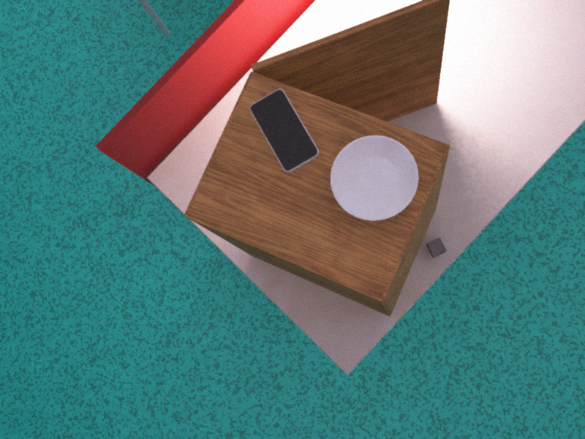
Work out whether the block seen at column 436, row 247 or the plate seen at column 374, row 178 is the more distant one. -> The block
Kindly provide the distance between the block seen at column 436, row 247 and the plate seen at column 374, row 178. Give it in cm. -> 54 centimetres
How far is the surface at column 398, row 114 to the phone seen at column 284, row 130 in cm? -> 61 centimetres
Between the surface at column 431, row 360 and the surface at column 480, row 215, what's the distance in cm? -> 88 centimetres
